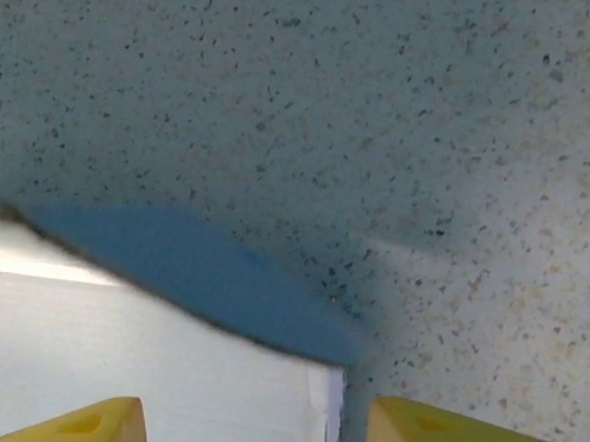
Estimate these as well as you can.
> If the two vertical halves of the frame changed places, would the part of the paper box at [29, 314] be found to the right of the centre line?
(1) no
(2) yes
2
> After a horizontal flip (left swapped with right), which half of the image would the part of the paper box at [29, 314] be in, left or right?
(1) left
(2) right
2
